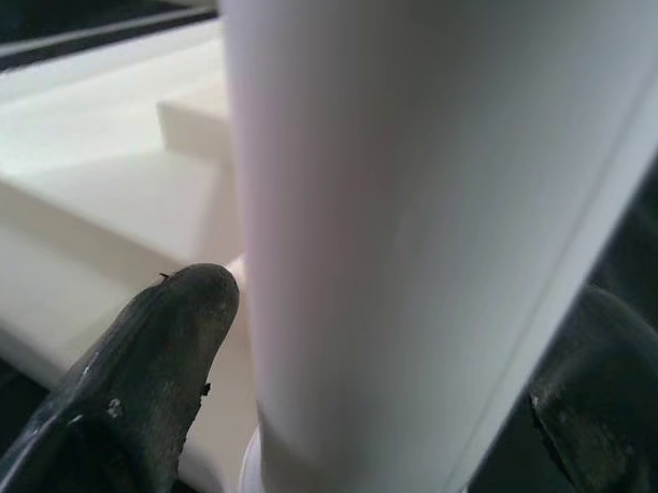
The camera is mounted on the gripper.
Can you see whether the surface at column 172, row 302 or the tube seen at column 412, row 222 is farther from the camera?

surface at column 172, row 302

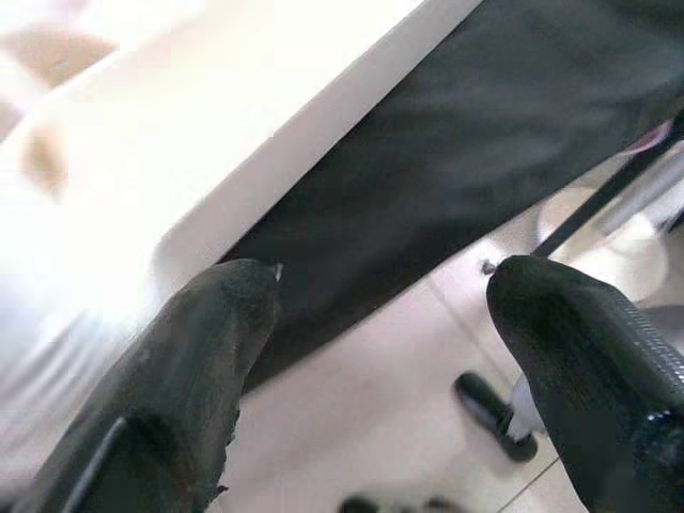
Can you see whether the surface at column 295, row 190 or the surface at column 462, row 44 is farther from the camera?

surface at column 462, row 44

